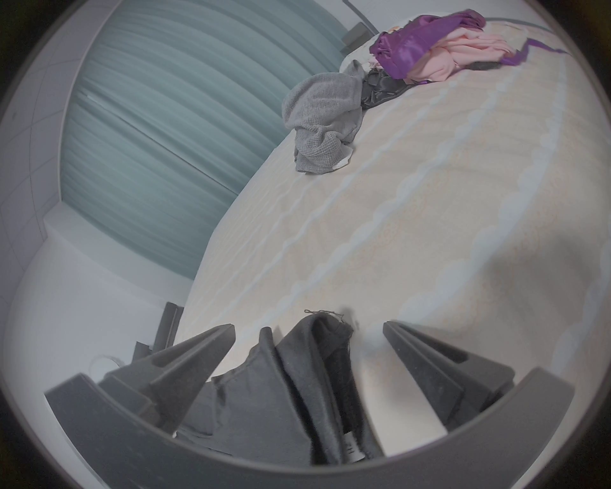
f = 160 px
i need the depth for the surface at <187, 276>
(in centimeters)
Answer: 215.1cm.
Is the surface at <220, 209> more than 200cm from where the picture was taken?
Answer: No
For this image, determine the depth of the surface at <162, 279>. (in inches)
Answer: Somewhere near 72.9in.
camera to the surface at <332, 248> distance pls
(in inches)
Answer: Its depth is about 6.3in.
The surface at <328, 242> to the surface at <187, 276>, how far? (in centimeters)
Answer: Straight line: 271.7cm.
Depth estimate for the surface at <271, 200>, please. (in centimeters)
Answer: Its depth is about 39.2cm.
